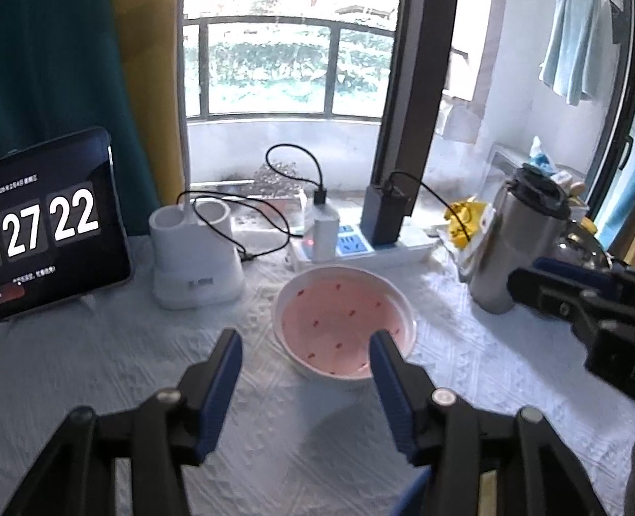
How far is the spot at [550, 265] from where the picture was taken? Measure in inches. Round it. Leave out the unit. 6
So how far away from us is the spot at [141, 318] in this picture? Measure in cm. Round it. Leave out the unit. 28
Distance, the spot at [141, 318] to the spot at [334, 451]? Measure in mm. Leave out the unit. 225
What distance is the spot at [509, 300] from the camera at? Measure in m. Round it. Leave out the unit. 0.32
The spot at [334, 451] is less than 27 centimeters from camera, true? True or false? True
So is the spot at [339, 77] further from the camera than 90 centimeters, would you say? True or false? True
